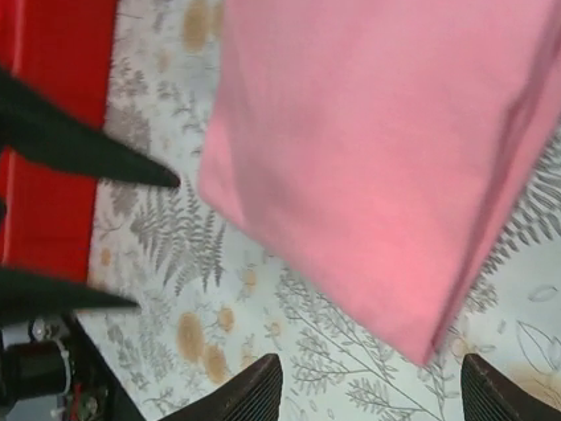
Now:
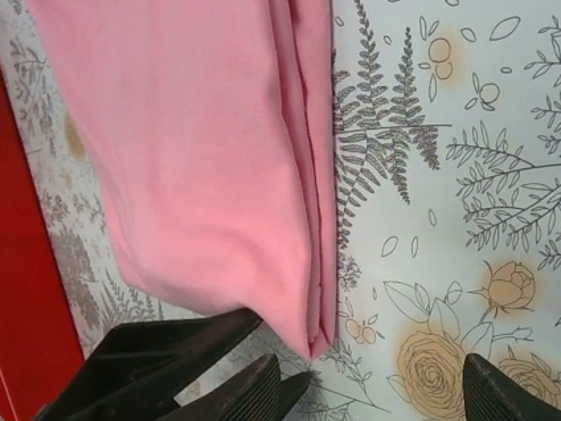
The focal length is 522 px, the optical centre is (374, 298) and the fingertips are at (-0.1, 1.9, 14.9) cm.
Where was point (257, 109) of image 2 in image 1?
[480, 119]
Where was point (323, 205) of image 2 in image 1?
[490, 228]
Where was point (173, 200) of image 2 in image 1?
[323, 152]
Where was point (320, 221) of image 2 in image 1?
[479, 241]
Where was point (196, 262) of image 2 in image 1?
[318, 222]
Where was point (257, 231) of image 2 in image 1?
[408, 223]
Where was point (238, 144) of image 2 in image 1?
[434, 137]
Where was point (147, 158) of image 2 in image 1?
[306, 97]
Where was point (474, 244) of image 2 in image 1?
out of view
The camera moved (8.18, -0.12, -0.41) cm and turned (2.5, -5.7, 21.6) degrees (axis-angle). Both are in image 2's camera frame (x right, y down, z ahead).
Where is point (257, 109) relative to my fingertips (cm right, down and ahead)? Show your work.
Match in image 1: (480, 119)
Lens distortion: small
With the camera's turn undone = (480, 119) rotated by (-2.5, 5.7, -21.6) degrees = (462, 105)
Disparity in x = 462 - 257 = 205 px
Pixels from centre = 462 - 374 = 88 px
Depth = (focal length * move right - pixels from centre * move ahead) / disparity = (522 * 8.18 - 88 * (-0.41)) / 205 = (4269.96 - (-36.08)) / 205 = 4306.04 / 205 = 21.0 cm
Right of the camera = (x - centre x) * depth / focal length = (257 - 374) * 21.0 / 522 = -4.7 cm
Down from the camera = (y - centre y) * depth / focal length = (109 - 298) * 21.0 / 522 = -7.6 cm
From the fingertips = (right, down, depth) - fingertips = (-4.7, -7.6, 21.0) - (-0.1, 1.9, 14.9) = (-4.6, -9.5, 6.1) cm
Between the fingers? no
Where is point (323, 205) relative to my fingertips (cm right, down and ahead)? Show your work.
Match in image 1: (490, 228)
Lens distortion: small
With the camera's turn undone = (490, 228) rotated by (-2.5, 5.7, -21.6) degrees = (513, 201)
Disparity in x = 513 - 323 = 190 px
Pixels from centre = 513 - 374 = 139 px
Depth = (focal length * move right - pixels from centre * move ahead) / disparity = (522 * 8.18 - 139 * (-0.41)) / 190 = (4269.96 - (-56.99)) / 190 = 4326.95 / 190 = 22.8 cm
Right of the camera = (x - centre x) * depth / focal length = (323 - 374) * 22.8 / 522 = -2.2 cm
Down from the camera = (y - centre y) * depth / focal length = (205 - 298) * 22.8 / 522 = -4.1 cm
From the fingertips = (right, down, depth) - fingertips = (-2.2, -4.1, 22.8) - (-0.1, 1.9, 14.9) = (-2.1, -6.0, 7.9) cm
Between the fingers? no
